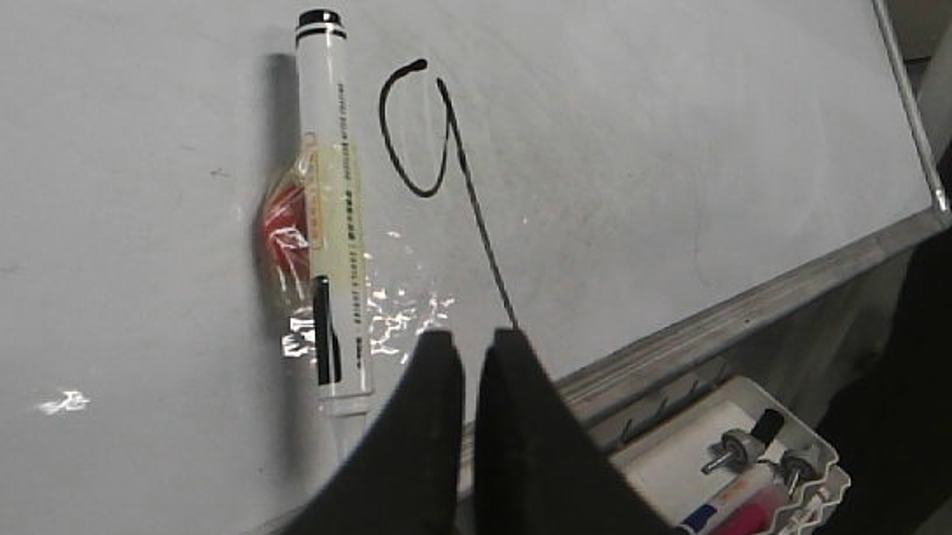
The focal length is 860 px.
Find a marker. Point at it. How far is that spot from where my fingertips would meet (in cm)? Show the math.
Where the fingertips would meet: at (474, 392), depth: about 11.6 cm
Marker: at (329, 172), depth: about 24.6 cm
Forward = object depth - fingertip depth = 24.6 - 11.6 = 13.0 cm
Right of the fingertips: about -4.2 cm
Down from the fingertips: about -2.6 cm
Distance = sqrt(forward^2 + right^2 + down^2) = sqrt(13.0^2 + (-4.2)^2 + (-2.6)^2) = 13.9 cm
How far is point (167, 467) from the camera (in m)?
0.22
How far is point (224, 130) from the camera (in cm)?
25.2
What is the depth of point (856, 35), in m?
0.64
